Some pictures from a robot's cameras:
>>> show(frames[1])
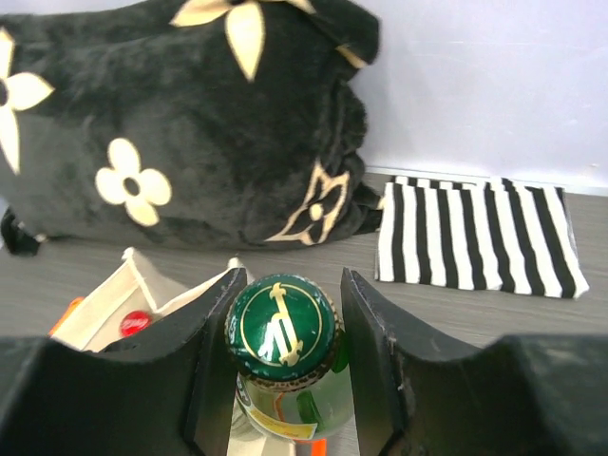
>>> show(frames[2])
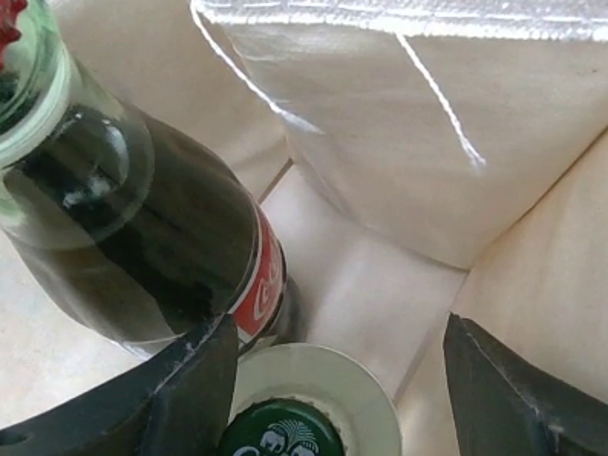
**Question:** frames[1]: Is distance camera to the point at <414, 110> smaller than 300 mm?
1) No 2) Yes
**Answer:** 1

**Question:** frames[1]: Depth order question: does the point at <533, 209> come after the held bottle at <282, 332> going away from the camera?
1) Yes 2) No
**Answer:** 1

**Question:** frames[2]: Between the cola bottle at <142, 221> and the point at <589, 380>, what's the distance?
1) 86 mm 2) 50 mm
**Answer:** 1

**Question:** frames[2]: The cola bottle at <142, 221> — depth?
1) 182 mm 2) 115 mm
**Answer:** 2

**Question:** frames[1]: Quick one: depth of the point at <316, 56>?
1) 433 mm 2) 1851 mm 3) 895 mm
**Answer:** 1

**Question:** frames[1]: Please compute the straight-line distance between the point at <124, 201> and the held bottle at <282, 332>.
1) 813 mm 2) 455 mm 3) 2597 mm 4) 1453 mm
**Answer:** 2

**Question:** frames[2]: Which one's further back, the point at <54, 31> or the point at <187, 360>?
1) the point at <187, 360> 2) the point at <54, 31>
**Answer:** 1

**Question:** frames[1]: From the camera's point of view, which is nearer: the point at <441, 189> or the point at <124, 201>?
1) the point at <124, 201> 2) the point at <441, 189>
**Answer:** 1

